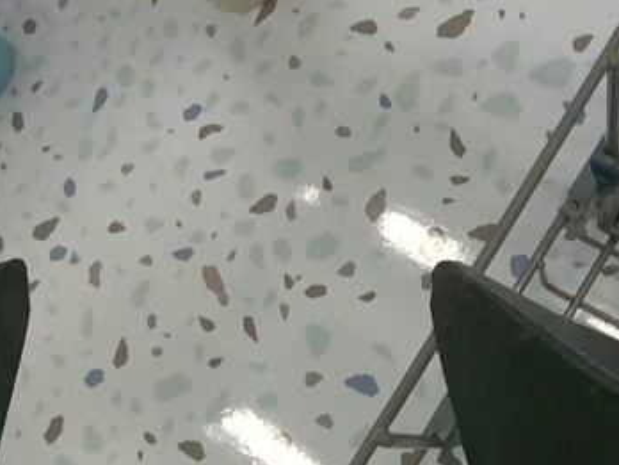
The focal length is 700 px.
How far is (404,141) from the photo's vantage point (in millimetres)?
430

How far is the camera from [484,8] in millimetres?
433

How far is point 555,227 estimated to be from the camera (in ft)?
1.02

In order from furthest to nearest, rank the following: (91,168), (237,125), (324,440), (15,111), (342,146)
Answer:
(15,111)
(91,168)
(237,125)
(342,146)
(324,440)

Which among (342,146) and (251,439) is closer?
(251,439)

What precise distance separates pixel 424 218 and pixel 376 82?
0.313 feet

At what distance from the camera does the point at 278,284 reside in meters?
0.44

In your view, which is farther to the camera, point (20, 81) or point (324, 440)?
point (20, 81)

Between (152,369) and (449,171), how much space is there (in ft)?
0.74

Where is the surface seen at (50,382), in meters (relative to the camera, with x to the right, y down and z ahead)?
(-0.181, 0.105, 0.478)

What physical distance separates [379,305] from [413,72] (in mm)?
146

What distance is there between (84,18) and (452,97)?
12.56 inches

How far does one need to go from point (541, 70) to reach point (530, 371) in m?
0.34

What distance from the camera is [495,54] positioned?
0.42 metres

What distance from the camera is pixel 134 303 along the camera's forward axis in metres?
0.47

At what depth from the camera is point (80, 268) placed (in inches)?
19.46

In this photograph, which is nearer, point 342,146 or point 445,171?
point 445,171

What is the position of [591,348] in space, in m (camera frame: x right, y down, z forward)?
(0.038, 0.016, 0.100)

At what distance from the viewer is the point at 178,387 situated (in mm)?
442

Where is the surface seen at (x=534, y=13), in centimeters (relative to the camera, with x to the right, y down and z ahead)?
(13.2, -13.0, 42.1)

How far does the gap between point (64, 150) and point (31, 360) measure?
162 mm

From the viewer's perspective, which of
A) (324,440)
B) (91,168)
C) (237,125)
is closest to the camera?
(324,440)

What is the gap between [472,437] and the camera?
0.423ft
